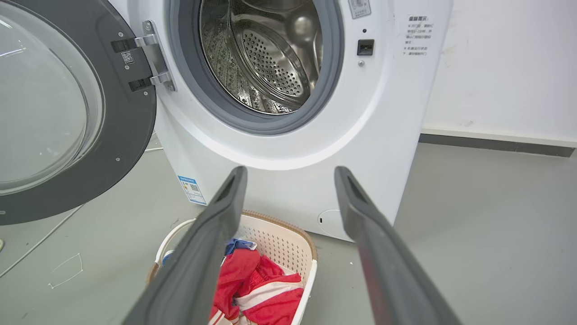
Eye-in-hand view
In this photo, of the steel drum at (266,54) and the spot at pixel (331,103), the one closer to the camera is the spot at pixel (331,103).
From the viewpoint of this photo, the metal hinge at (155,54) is 46.3 centimetres away.
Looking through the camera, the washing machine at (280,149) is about 49.6 centimetres away.
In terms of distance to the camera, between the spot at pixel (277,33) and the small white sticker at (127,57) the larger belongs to the spot at pixel (277,33).
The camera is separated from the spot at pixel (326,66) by 36.2 centimetres.
